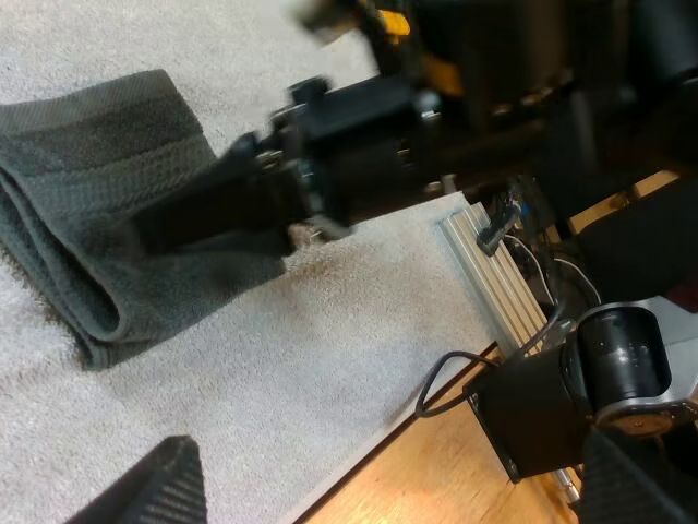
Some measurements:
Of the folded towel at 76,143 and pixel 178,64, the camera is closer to the folded towel at 76,143.
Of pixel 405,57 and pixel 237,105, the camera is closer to pixel 405,57.
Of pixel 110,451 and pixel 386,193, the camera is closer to pixel 386,193.
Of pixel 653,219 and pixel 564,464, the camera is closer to pixel 564,464.
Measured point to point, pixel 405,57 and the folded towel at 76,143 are 23 centimetres apart.
